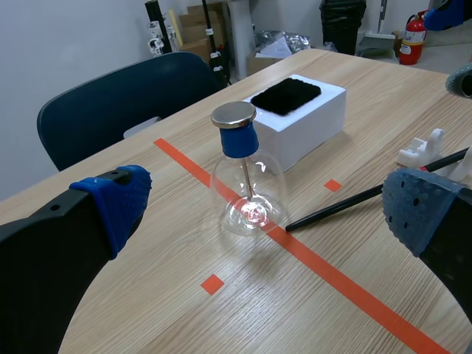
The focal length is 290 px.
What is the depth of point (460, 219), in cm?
7.7
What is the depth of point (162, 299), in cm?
32.2
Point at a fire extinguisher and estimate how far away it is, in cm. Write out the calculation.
Position in the image: (414, 40)
Edges: (405, 35), (424, 39)
Span in pixels = √((424 - 405)² + (39 - 35)²) = 19 px
True span ≈ 15.6 cm
Depth = focal length × true span / span in pixels = 290 × 15.6 / 19 = 238.1 cm
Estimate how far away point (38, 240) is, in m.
0.066
